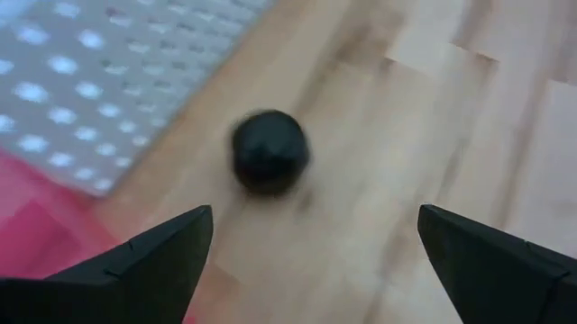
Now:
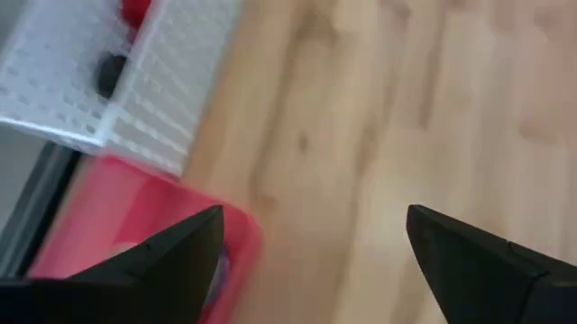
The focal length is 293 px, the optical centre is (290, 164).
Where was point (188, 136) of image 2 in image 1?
[141, 142]
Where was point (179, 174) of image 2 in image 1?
[104, 192]
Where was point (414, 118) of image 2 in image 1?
[485, 211]
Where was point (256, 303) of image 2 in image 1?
out of view
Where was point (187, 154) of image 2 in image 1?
[128, 166]
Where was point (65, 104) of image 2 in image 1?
out of view
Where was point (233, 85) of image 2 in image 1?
[231, 91]
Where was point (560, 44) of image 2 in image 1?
out of view
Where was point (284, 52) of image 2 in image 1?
[313, 68]
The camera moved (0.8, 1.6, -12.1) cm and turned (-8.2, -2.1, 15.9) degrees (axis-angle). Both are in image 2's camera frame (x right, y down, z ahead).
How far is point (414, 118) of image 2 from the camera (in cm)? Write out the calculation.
Same point in image 1: (485, 211)
Lens distortion: small
With the camera's turn undone = (485, 211) rotated by (8.2, 2.1, -15.9) degrees = (501, 112)
Disparity in x = 501 - 414 = 87 px
Pixels from centre = 501 - 290 = 211 px
Depth = (focal length · move right - pixels from centre · move ahead) / disparity = (293 · 0.8 - 211 · (-12.1)) / 87 = (234.4 - (-2553.1)) / 87 = 2787.5 / 87 = 32.0 cm
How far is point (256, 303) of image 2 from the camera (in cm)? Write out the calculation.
Same point in image 1: out of view, so can't triangulate
Depth by eye ≈ 29.5 cm
